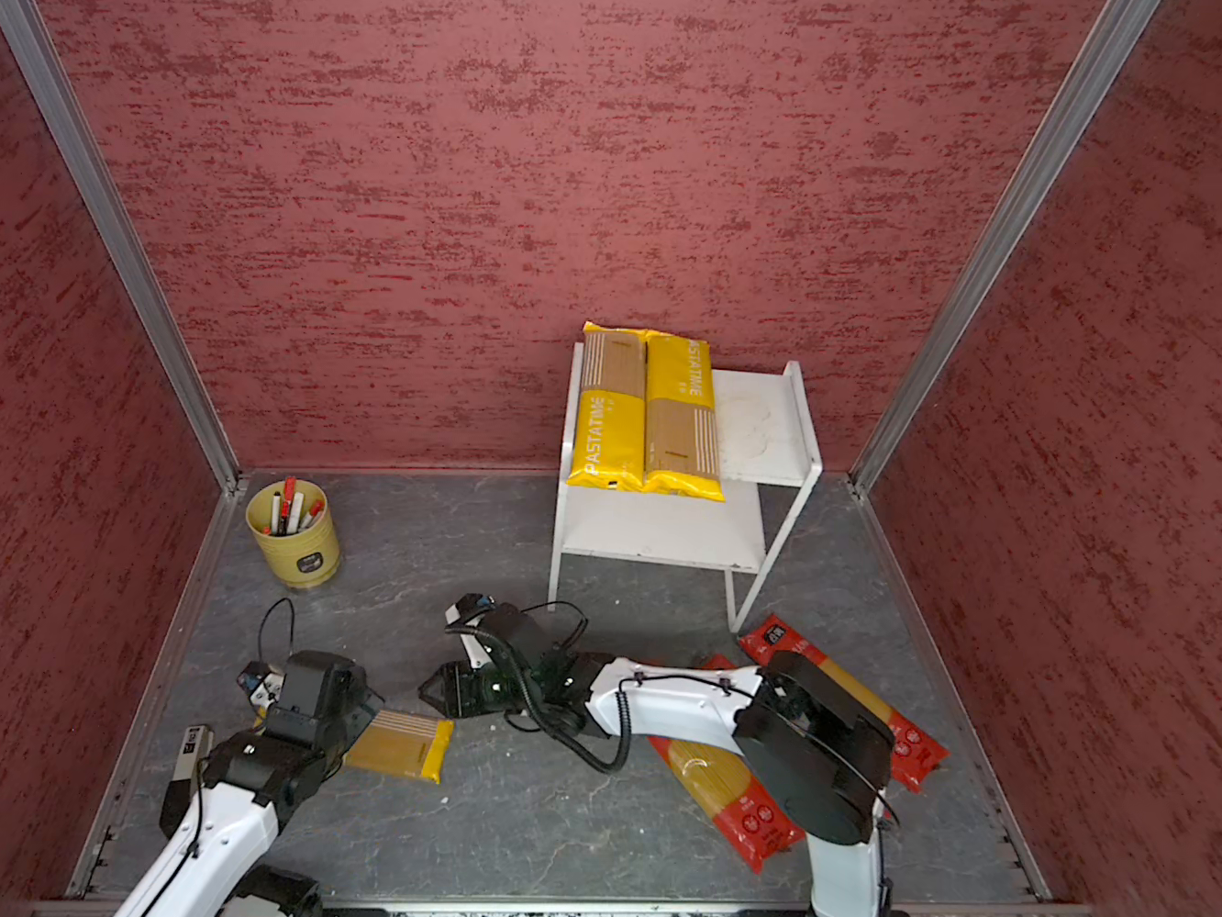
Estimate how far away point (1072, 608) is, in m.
0.806
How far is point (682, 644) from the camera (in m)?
1.014
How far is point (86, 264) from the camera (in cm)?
87.1
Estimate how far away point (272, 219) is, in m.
0.898
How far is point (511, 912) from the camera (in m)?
0.787
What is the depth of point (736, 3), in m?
0.713
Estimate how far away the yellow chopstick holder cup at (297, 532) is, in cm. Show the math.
Physical span ≈ 17.7 cm
Endpoints: (272, 479), (322, 584)
Apparent span = sqrt((322 - 272)^2 + (584 - 479)^2) = 116 px
Focal length ≈ 660 px
Depth = focal length * physical span / apparent span = 660 * 17.7 / 116 = 100.7 cm
